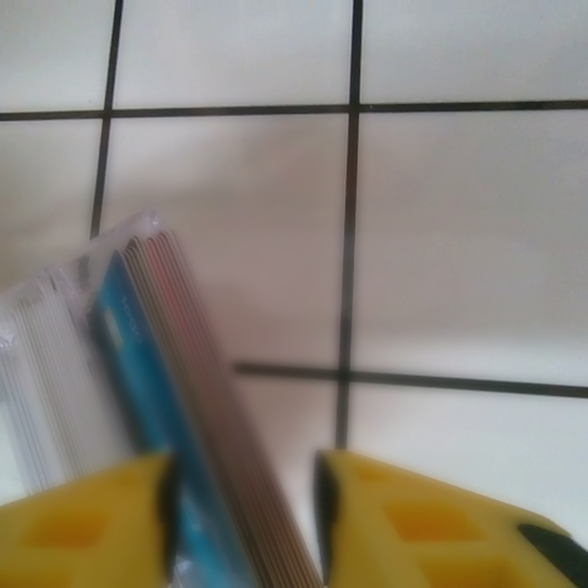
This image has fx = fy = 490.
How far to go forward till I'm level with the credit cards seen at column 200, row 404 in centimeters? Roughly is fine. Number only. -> 1
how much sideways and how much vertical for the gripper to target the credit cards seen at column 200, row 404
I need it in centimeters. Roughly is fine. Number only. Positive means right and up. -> -1, +1
